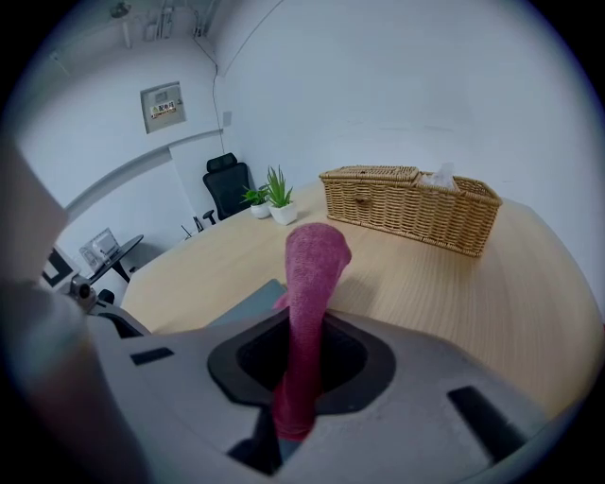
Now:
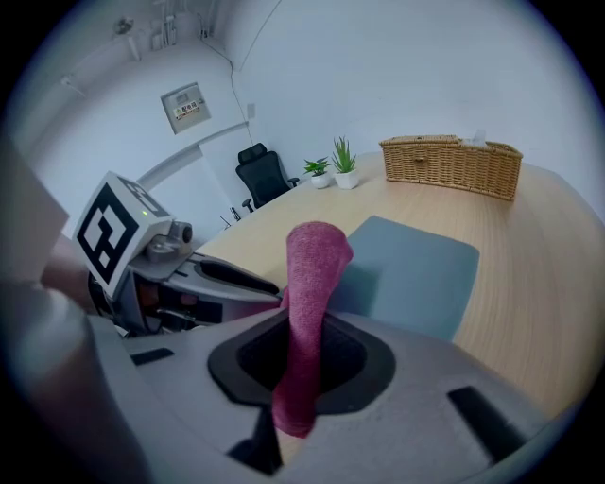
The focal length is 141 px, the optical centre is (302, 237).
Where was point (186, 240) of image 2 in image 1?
[88, 295]
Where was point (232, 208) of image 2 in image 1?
[195, 217]
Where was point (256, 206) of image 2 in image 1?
[220, 218]
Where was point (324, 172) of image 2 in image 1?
[264, 201]
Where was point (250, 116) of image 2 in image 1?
[226, 124]
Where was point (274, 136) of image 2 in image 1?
[246, 147]
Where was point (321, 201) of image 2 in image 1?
[250, 238]
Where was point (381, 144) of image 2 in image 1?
[321, 176]
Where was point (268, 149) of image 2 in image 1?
[239, 160]
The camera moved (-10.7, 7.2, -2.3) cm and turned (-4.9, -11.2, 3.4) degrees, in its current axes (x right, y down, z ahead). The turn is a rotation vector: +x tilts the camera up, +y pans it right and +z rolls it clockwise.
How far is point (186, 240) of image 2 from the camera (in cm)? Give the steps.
In image 1: (88, 295)
Lens distortion: too large to triangulate
Depth by eye ≈ 12.6 cm
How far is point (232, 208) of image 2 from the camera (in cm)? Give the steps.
In image 1: (195, 217)
Lens distortion: too large to triangulate
Depth by eye ≈ 175.7 cm
